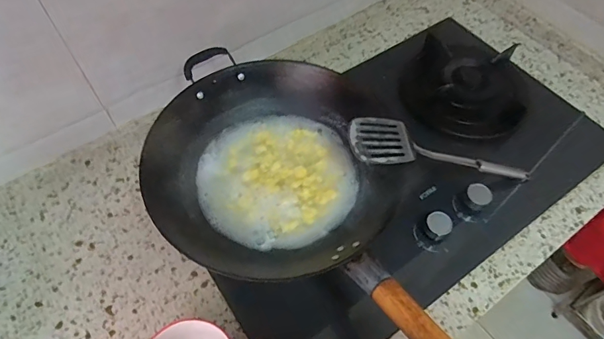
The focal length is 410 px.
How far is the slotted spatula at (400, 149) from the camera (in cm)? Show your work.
Edge pixels: (354, 155), (529, 173)
Physical span ≈ 26.9 cm
Span in pixels = sqrt((529 - 354)^2 + (173 - 155)^2) = 176 px
Distance = focal length * physical span / span in pixels = 410 * 26.9 / 176 = 62.7 cm
